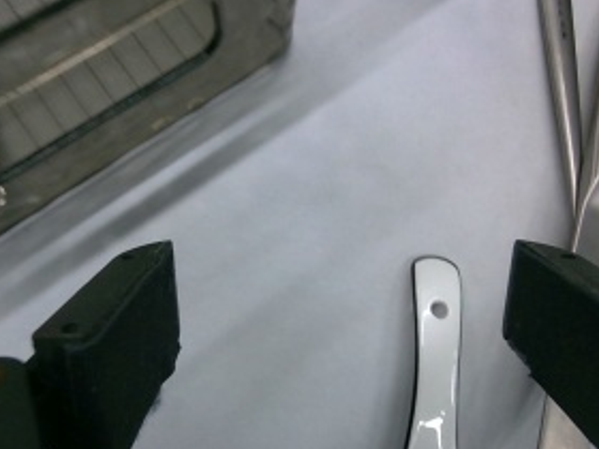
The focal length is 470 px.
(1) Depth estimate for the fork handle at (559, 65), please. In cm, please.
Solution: 18.5cm
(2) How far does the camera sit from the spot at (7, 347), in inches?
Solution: 6.0in
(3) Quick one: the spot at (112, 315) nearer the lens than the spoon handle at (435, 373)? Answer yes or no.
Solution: yes
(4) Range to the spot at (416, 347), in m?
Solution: 0.154m
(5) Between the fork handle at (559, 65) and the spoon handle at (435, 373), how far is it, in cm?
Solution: 13.2cm
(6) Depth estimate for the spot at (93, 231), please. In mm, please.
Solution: 162mm
